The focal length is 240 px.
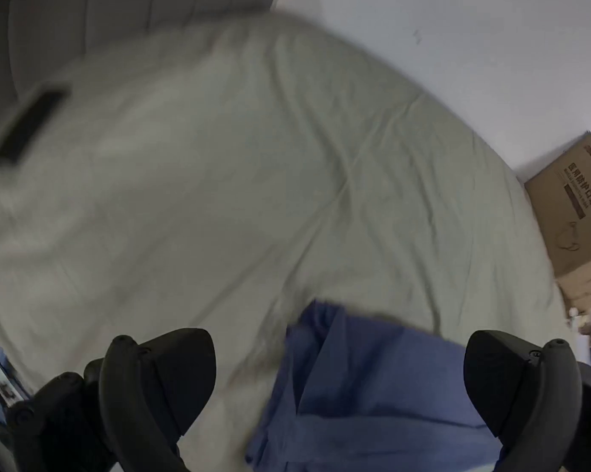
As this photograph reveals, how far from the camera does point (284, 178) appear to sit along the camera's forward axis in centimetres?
27.7

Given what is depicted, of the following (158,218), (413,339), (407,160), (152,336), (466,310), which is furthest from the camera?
(407,160)

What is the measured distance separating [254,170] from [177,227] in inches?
4.25

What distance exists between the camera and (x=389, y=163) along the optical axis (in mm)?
370

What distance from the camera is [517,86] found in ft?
1.843

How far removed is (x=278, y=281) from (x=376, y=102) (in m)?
0.478

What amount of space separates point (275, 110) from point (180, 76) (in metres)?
0.167

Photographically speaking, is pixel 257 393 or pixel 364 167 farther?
pixel 364 167

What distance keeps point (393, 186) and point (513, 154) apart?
3.403 ft

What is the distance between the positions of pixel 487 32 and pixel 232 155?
1.035 metres

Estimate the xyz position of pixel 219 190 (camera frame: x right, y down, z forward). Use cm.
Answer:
(-7.9, -4.5, 24.0)

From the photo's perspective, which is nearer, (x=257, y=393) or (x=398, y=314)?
(x=257, y=393)

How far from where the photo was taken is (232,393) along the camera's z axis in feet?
0.527

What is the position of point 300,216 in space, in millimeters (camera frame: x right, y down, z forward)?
(5, -20, 260)

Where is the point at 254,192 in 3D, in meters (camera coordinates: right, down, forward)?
(-0.045, -0.045, 0.254)

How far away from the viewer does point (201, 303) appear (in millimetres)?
187

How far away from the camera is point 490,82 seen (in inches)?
24.34

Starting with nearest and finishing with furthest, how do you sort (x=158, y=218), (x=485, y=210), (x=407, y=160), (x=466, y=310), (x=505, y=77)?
(x=158, y=218), (x=466, y=310), (x=407, y=160), (x=485, y=210), (x=505, y=77)

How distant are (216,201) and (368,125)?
0.322 meters

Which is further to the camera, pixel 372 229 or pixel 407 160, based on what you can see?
pixel 407 160

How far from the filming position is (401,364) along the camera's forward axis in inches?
8.47

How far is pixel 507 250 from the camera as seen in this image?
41.9cm

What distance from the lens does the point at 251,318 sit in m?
0.195
